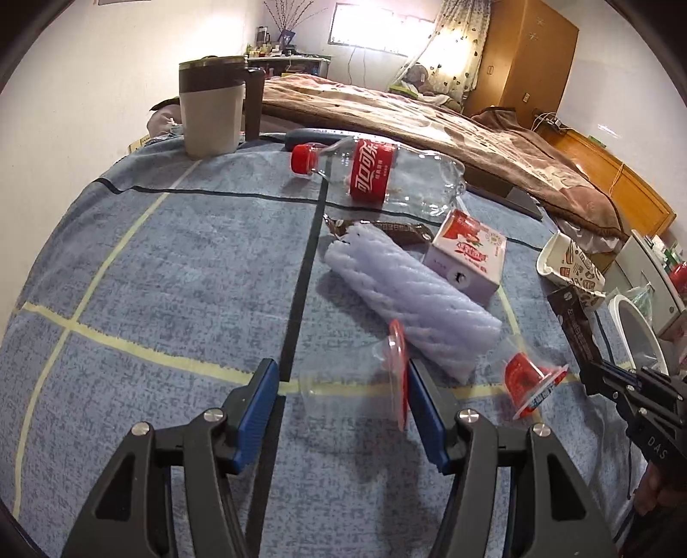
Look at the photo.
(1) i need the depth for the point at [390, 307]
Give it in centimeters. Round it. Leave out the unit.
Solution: 14
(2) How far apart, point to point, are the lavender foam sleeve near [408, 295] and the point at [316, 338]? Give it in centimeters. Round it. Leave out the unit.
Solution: 5
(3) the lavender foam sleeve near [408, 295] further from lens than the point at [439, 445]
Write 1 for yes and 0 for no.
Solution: 1
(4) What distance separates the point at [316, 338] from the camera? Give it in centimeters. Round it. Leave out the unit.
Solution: 14
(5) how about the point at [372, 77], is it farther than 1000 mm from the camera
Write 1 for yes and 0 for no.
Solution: 1
